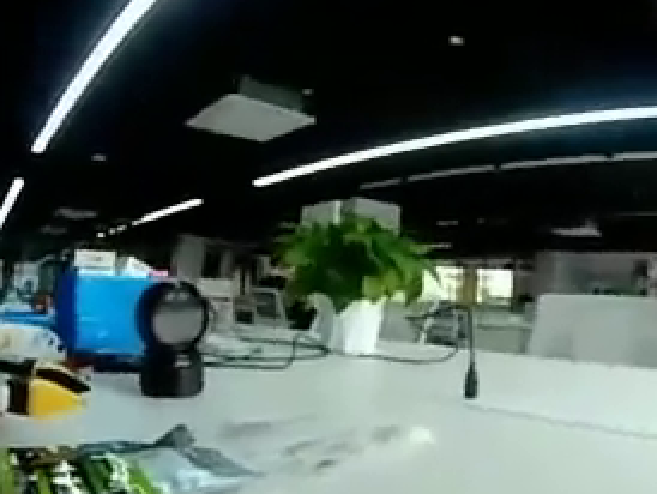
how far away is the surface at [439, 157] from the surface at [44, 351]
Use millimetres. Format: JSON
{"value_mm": 4818}
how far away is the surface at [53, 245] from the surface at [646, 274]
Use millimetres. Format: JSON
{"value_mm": 7095}
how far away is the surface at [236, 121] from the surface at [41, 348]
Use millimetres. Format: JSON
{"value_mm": 4066}
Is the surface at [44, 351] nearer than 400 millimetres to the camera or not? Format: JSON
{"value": false}
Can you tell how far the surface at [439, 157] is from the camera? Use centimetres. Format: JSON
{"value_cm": 511.7}
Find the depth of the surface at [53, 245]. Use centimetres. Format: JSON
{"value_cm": 598.6}
